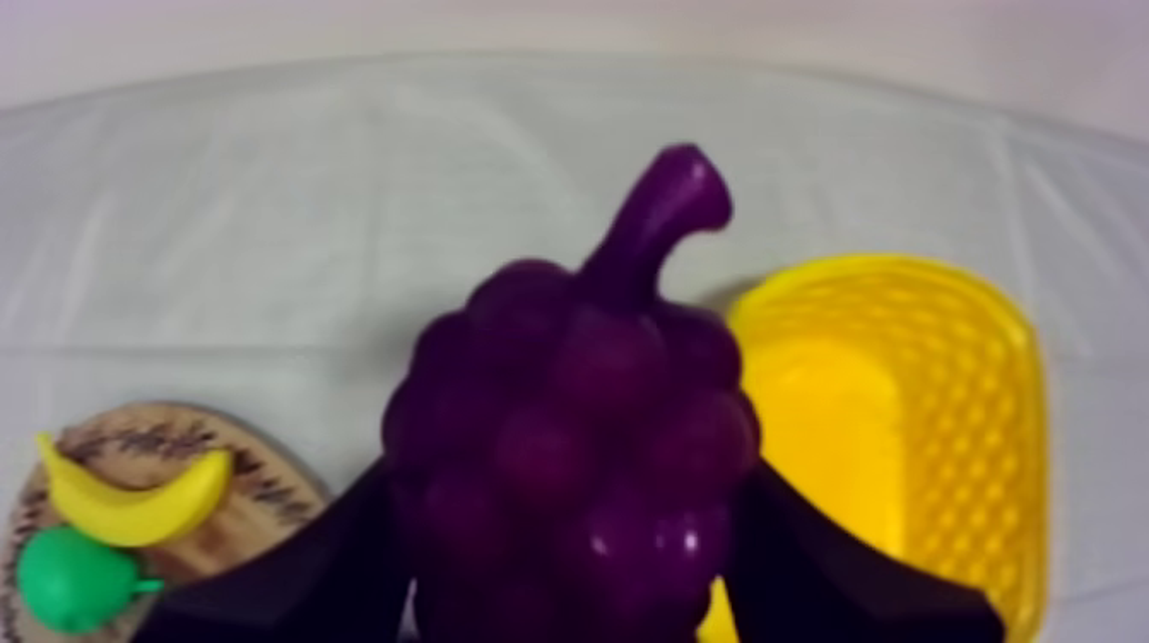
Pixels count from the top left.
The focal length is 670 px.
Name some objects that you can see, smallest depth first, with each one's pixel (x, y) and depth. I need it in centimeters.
green toy fruit: [74, 584], 26.4 cm
yellow toy banana: [106, 513], 28.6 cm
round wooden plate: [269, 498], 32.1 cm
yellow plastic basket: [901, 395], 36.5 cm

